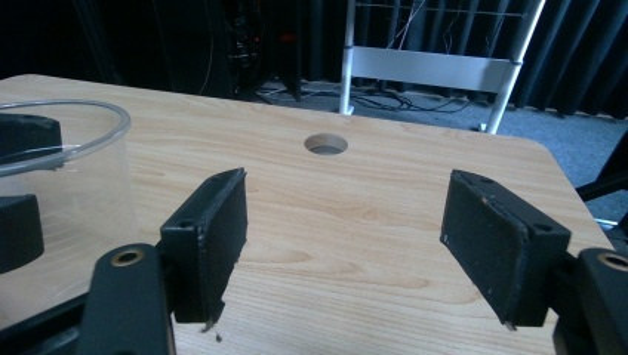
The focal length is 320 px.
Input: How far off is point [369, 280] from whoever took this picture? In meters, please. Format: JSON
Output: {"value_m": 0.22}
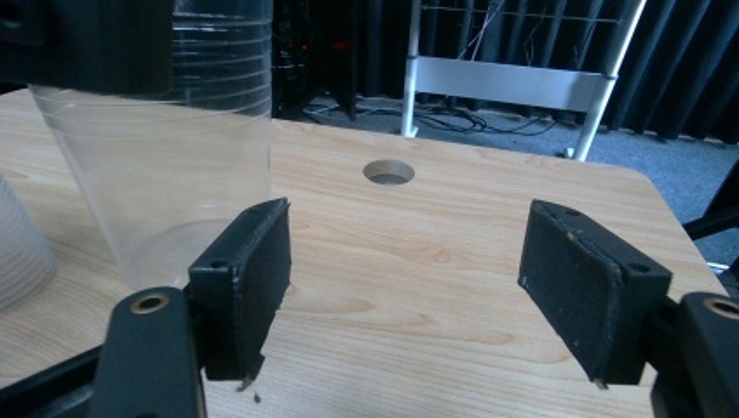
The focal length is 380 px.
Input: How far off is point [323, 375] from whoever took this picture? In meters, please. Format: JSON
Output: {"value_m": 0.20}
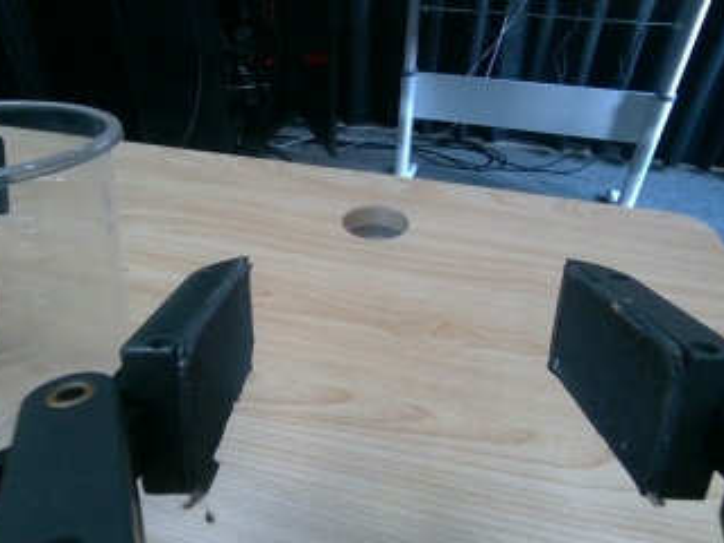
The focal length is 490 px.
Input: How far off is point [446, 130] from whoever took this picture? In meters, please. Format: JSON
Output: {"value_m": 2.10}
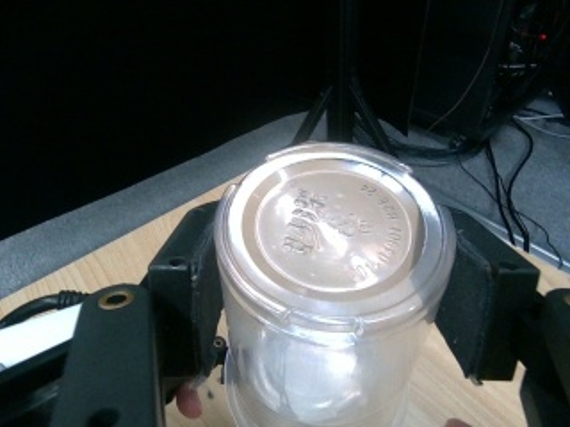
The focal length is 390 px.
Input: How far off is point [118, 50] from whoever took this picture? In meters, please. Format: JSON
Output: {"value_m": 1.23}
